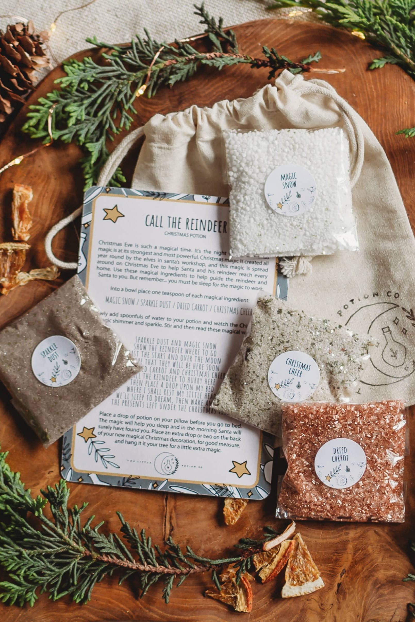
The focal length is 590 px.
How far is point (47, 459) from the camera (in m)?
0.295
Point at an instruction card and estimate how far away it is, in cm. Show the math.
Pixel: (172, 346)
Opposite edges: (159, 192), (179, 491)
Apparent size = √((179 - 159)² + (491 - 192)²) = 300 px
True size ≈ 14.9 cm
Distance from the camera = focal length × true size / apparent size = 590 × 14.9 / 300 = 29.3 cm
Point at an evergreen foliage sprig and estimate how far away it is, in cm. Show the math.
Pixel: (123, 81)
Opposite edges: (25, 130), (317, 53)
Apparent size = √((317 - 25)² + (130 - 53)²) = 302 px
True size ≈ 15.0 cm
Distance from the camera = focal length × true size / apparent size = 590 × 15.0 / 302 = 29.3 cm
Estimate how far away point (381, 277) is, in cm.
29.4
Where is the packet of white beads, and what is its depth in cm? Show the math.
Pixel: (289, 192)
Opposite edges: (251, 131), (326, 253)
Apparent size = √((326 - 251)² + (253 - 131)²) = 143 px
True size ≈ 6.8 cm
Distance from the camera = focal length × true size / apparent size = 590 × 6.8 / 143 = 28.1 cm
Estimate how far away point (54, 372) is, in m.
0.286
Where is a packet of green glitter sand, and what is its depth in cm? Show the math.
Pixel: (290, 364)
Opposite edges: (214, 400), (366, 336)
Apparent size = √((366 - 214)² + (400 - 336)²) = 165 px
True size ≈ 7.9 cm
Distance from the camera = focal length × true size / apparent size = 590 × 7.9 / 165 = 28.2 cm
